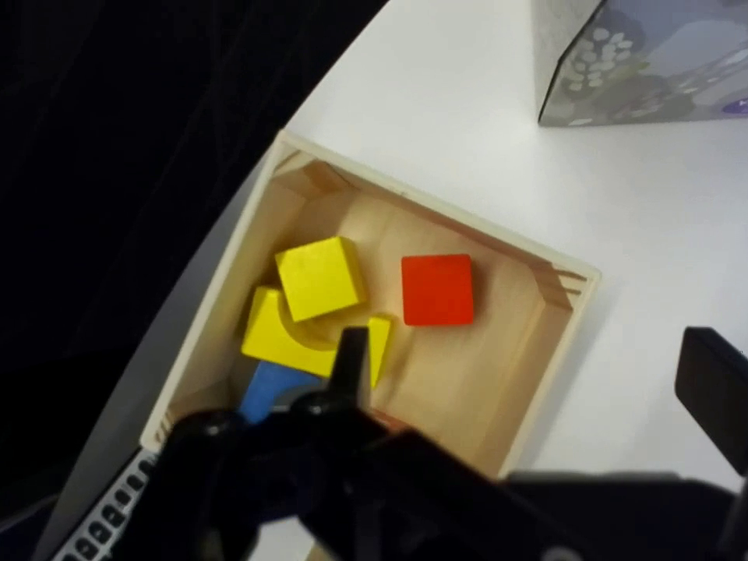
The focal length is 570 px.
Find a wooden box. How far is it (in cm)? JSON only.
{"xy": [467, 372], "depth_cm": 26.5}
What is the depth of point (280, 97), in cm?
107.4
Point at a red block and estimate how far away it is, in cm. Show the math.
Position in the image: (436, 275)
Opposite edges: (436, 256), (438, 325)
Apparent size = sqrt((438 - 436)**2 + (325 - 256)**2) = 69 px
Physical size ~ 2.9 cm
Distance from the camera = focal length * physical size / apparent size = 570 * 2.9 / 69 = 24.0 cm
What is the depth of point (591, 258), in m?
0.262
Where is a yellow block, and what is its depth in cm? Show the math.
Position in the image: (319, 266)
Opposite edges: (312, 243), (331, 311)
Apparent size = sqrt((331 - 312)**2 + (311 - 243)**2) = 71 px
Physical size ~ 2.9 cm
Distance from the camera = focal length * physical size / apparent size = 570 * 2.9 / 71 = 23.3 cm
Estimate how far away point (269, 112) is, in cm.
107.5
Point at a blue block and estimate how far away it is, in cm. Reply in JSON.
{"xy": [276, 379], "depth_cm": 25.5}
